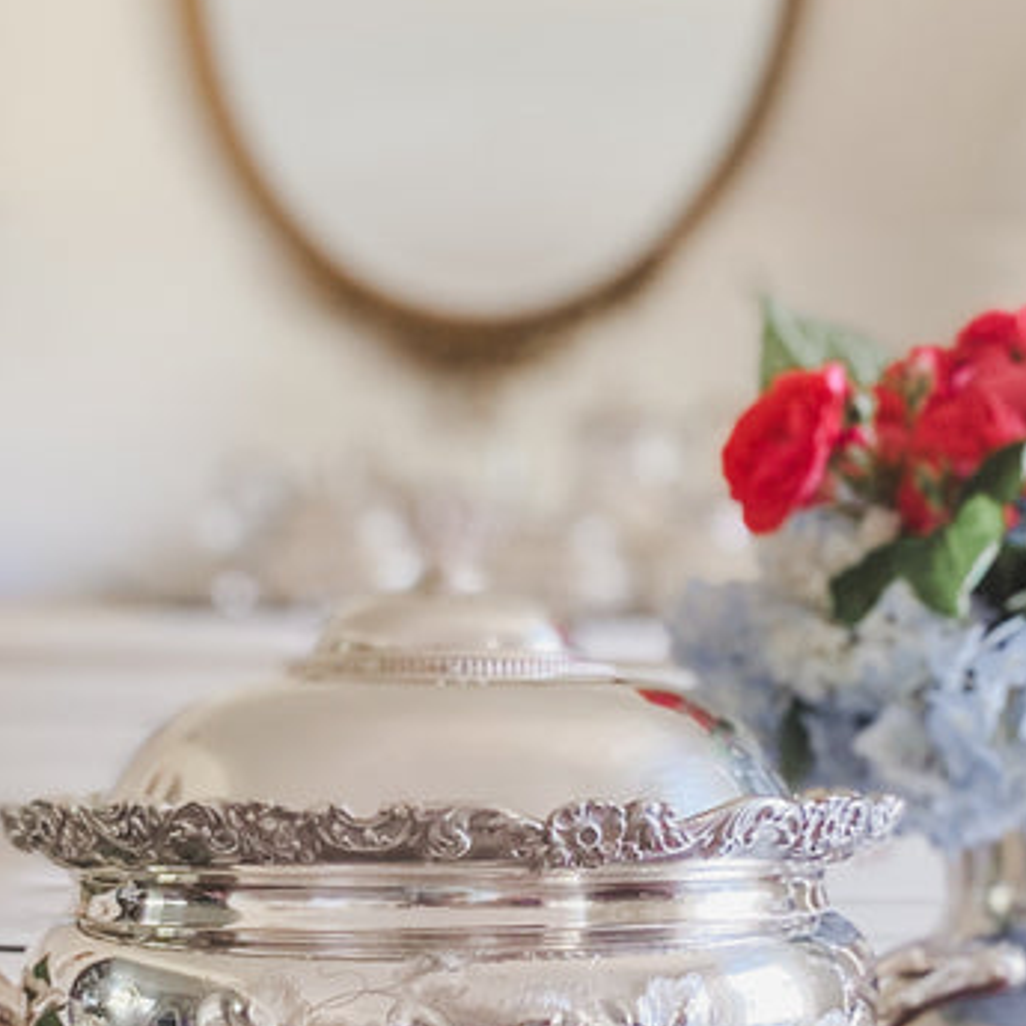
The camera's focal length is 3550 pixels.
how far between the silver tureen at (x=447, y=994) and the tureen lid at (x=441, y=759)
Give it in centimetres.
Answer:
6.9
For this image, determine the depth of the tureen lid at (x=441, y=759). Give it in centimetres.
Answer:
98.3
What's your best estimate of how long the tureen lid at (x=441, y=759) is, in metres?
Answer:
0.248
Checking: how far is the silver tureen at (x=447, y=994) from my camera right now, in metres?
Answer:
0.955
